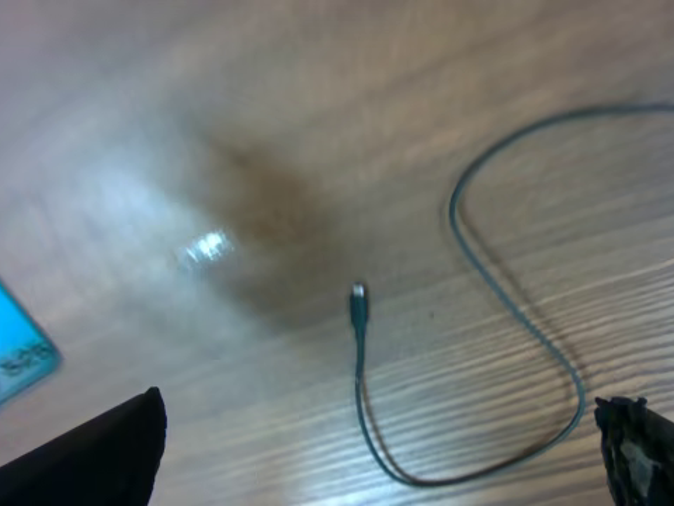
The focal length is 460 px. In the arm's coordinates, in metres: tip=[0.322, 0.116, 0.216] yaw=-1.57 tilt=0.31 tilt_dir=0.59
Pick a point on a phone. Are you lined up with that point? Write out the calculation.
Phone: pixel (0, 356)
Going straight down, the gripper lands at: (445, 246)
Gap right in the image ~ -0.194 m
Gap up in the image ~ -0.033 m
Image right, in the arm's axes = (cos(yaw), sin(yaw)) = (cos(-1.57), sin(-1.57)) = (0.001, -1.000)
Image up, in the arm's axes = (-sin(yaw), cos(yaw)) = (1.000, 0.001)
Move = gap right * image right + gap up * image up = -0.194 * (0.001, -1.000) + (-0.033) * (1.000, 0.001) = (-0.033, 0.194) m
Target = tip + move = (0.322, 0.116) + (-0.033, 0.194) = (0.289, 0.310) m
Distance to move = sqrt((-0.033)**2 + 0.194**2) = 0.197 m
Lined up (within 0.02 m)? 0.197 >= 0.02, so no
